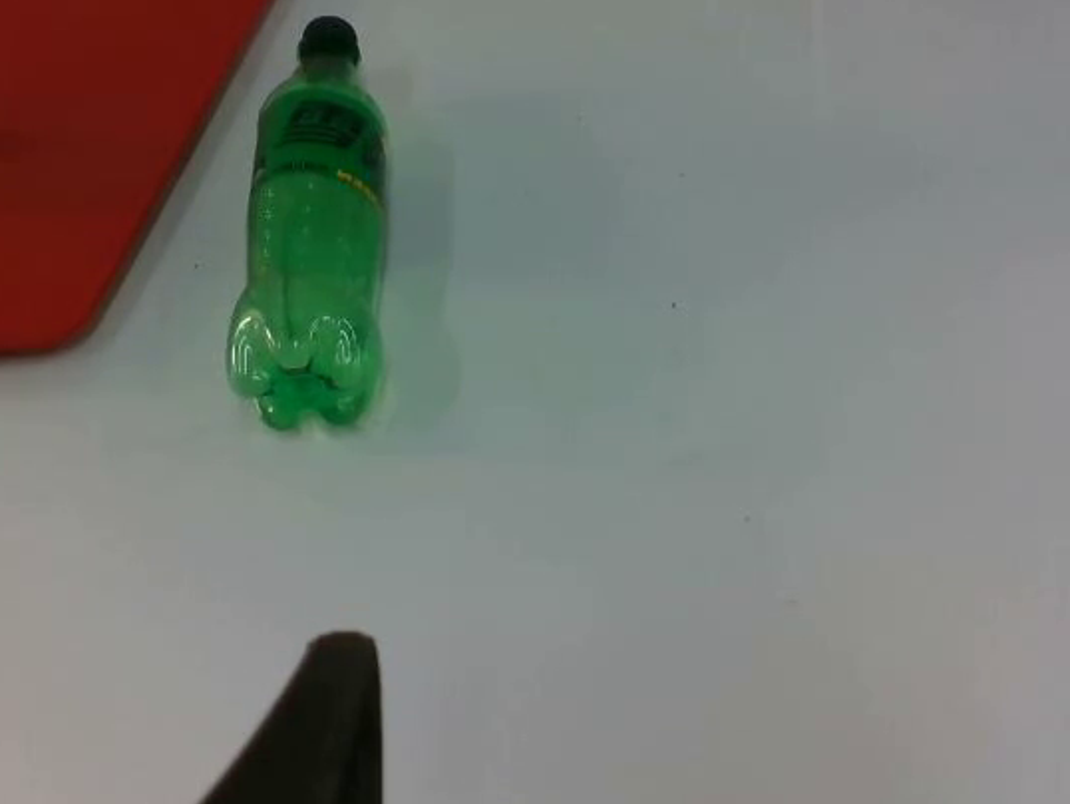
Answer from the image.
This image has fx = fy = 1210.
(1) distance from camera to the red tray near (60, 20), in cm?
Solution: 70.1 cm
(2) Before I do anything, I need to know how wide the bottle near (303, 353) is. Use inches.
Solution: 2.3 in
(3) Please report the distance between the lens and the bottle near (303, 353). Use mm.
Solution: 460 mm
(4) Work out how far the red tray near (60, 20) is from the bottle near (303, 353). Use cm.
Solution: 35.1 cm
